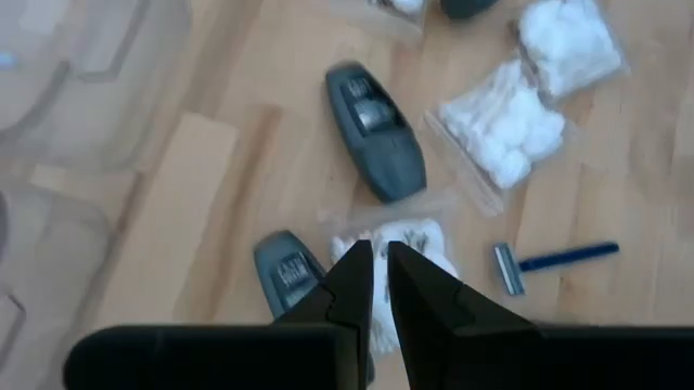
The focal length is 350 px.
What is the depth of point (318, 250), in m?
0.25
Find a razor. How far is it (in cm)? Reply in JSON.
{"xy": [553, 260], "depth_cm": 28.0}
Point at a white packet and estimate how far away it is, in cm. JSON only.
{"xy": [418, 236], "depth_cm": 23.5}
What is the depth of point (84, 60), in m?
0.24
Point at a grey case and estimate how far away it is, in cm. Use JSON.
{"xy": [284, 271], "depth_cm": 22.1}
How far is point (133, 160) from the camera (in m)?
0.24
